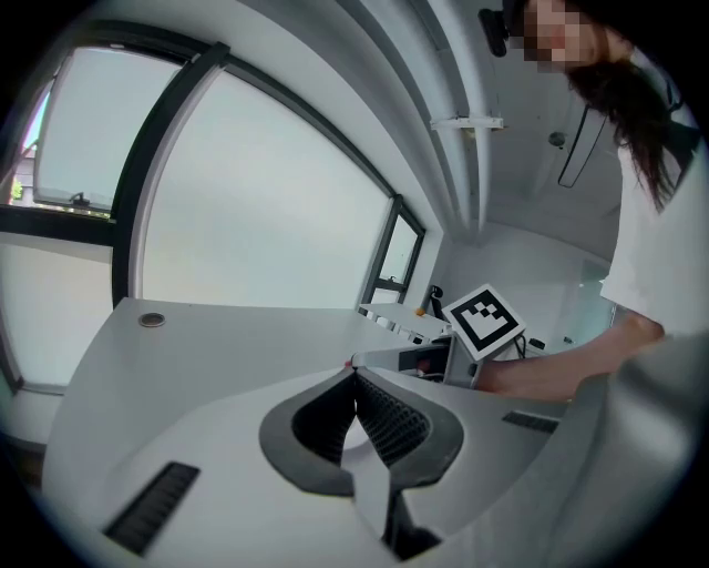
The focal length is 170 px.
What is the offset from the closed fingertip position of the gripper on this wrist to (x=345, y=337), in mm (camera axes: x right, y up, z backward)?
(-35, -114, -405)

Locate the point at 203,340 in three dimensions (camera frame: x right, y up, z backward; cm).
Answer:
(-30.5, -11.2, -26.3)

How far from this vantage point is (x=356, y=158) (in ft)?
3.15

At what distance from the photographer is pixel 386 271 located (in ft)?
5.75

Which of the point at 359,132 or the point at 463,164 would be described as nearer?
the point at 359,132

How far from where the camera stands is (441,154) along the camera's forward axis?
1016mm

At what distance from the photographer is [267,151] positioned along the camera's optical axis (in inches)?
24.71

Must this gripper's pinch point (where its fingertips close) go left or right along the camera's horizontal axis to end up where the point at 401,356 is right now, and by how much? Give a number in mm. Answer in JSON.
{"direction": "right", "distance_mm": 44}

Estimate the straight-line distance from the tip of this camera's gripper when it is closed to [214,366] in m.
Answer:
0.28

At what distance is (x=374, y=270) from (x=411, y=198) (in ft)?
2.46

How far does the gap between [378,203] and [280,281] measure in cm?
101.8

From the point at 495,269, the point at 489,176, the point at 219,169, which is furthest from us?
the point at 495,269

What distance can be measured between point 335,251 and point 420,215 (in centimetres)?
115.2

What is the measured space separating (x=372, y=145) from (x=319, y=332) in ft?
3.58

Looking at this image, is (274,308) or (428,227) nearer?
(274,308)

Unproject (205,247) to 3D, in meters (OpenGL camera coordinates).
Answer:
(-0.653, 0.163, -0.587)

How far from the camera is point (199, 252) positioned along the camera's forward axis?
574mm

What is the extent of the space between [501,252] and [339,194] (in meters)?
2.73

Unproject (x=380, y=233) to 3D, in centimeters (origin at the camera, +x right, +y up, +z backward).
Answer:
(24.3, 46.4, -146.3)

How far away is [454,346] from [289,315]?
508 mm

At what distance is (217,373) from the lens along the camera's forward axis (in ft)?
0.69

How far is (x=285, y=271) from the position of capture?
0.93 m

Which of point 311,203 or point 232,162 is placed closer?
point 232,162

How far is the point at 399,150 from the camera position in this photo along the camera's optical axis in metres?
0.82

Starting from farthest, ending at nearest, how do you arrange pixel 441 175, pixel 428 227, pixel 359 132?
1. pixel 428 227
2. pixel 441 175
3. pixel 359 132

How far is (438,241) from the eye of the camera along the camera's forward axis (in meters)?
1.97

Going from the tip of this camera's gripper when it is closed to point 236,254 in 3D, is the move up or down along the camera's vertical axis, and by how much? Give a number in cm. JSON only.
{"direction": "up", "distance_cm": 19.9}
